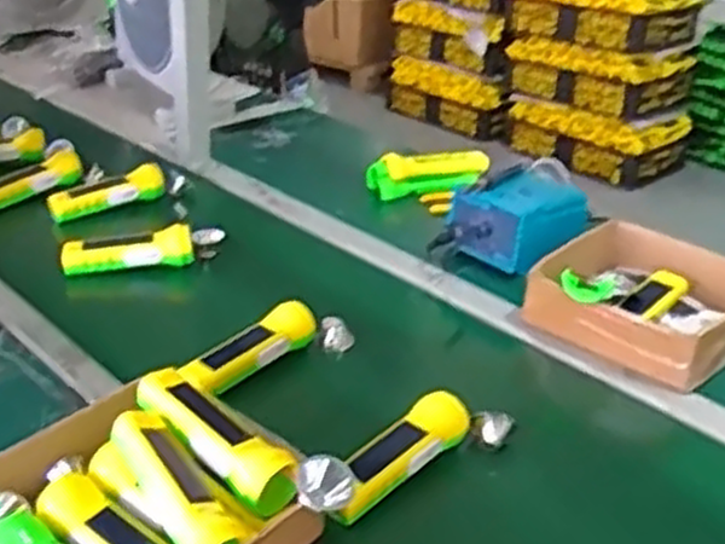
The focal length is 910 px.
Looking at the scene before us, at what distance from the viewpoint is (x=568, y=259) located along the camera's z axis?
109.4 centimetres

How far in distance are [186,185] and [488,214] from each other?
46.2 cm

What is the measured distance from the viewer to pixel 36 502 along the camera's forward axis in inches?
27.37

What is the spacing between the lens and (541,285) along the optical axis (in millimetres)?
1034

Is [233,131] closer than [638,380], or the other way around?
[638,380]

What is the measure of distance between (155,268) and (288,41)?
1.13 metres

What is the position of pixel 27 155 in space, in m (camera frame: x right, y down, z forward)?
(-0.529, -0.185, 1.389)

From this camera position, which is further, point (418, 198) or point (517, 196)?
point (418, 198)

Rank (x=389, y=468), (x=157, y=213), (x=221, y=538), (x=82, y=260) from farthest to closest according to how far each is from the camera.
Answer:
(x=157, y=213)
(x=82, y=260)
(x=389, y=468)
(x=221, y=538)

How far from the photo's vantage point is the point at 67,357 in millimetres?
969

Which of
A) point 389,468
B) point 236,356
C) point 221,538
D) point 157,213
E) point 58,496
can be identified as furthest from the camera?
point 157,213

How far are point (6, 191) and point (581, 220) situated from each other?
2.588 ft

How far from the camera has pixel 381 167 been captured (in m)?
1.34

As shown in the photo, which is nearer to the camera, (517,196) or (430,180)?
(517,196)

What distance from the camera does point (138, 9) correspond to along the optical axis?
1.54 metres

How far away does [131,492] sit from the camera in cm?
71.3

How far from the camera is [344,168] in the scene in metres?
1.45

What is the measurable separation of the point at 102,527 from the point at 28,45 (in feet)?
4.95

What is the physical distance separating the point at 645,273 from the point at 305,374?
42.6 centimetres

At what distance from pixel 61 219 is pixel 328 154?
0.46 metres

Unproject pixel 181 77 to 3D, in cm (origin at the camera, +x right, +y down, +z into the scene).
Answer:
(-30.4, -32.6, 150.5)

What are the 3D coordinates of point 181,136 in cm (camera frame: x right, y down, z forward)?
(-30.2, -22.7, 149.2)

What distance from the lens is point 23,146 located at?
1390 millimetres
